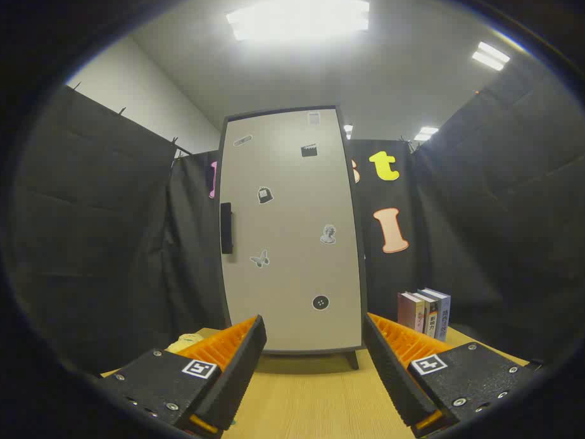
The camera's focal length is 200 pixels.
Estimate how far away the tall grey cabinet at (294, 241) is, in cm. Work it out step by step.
Actual span ≈ 33.3 cm
Opposite edges: (220, 248), (360, 235)
Apparent span = √((360 − 220)² + (248 − 235)²) = 141 px
Distance = focal length × actual span / apparent span = 200 × 33.3 / 141 = 47.2 cm
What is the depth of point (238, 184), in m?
0.488
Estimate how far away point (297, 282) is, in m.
0.446
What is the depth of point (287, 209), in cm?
47.9
